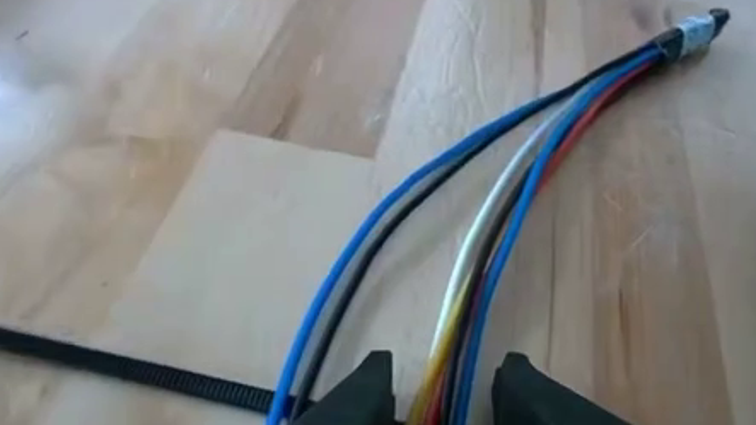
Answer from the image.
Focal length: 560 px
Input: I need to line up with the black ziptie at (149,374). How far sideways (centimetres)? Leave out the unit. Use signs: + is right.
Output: -5.8
